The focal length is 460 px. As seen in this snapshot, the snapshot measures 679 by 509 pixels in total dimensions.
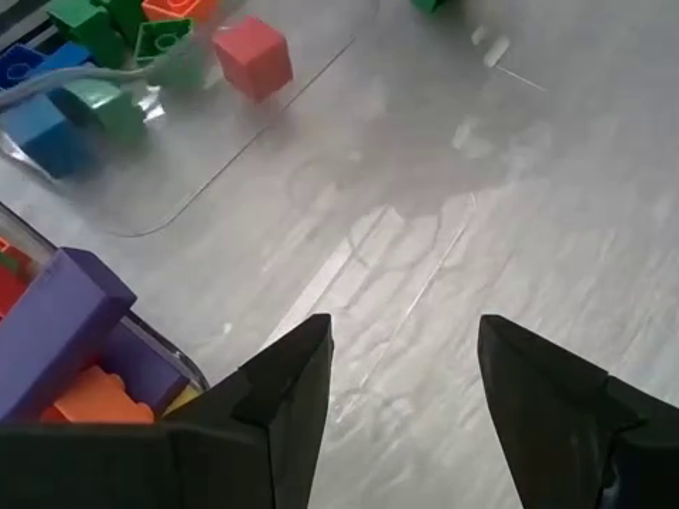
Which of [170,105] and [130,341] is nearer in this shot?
[130,341]

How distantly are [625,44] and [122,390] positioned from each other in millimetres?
379

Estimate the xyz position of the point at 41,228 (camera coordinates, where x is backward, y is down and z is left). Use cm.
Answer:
(-25.3, -1.4, 16.3)

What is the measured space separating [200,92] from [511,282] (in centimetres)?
22.2

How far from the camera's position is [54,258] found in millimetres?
143

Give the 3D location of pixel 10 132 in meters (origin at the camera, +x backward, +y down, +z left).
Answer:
(-0.246, -0.065, 0.175)

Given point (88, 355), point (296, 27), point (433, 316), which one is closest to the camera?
point (88, 355)

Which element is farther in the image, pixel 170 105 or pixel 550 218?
pixel 170 105

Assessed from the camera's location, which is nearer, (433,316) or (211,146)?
(433,316)

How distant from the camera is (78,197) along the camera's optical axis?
26.1 cm

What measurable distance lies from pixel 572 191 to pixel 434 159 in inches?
3.34

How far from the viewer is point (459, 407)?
0.223 m

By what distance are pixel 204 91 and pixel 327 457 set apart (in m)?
0.229

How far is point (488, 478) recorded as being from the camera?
211 millimetres

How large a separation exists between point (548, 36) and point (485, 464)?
28.9 cm

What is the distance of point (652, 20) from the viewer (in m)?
0.330

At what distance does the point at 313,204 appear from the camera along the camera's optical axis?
0.871 ft

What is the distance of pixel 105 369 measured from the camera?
0.176 metres

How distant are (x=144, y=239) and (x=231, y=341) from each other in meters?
0.076

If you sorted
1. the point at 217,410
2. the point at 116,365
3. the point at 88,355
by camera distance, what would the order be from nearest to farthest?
1. the point at 217,410
2. the point at 88,355
3. the point at 116,365

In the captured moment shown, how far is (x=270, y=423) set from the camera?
0.061 m

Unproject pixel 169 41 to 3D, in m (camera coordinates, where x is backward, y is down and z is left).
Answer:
(-0.292, -0.135, 0.108)

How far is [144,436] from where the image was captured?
0.116ft
